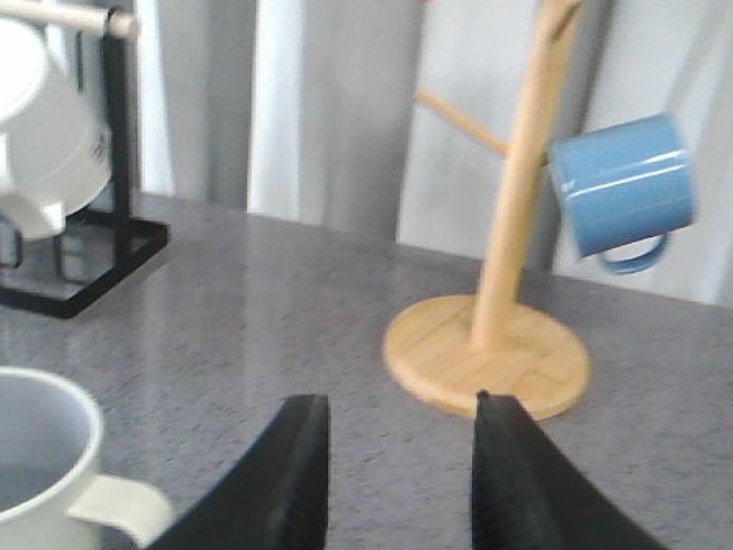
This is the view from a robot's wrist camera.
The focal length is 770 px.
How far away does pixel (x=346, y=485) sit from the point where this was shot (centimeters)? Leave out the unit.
39.0
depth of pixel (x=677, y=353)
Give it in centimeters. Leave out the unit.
53.1
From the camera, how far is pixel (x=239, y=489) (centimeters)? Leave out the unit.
9.3
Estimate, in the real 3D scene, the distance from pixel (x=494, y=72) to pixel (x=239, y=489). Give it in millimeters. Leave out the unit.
503
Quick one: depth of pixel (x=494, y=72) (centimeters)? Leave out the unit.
55.3
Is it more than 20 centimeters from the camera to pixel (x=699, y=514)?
Yes
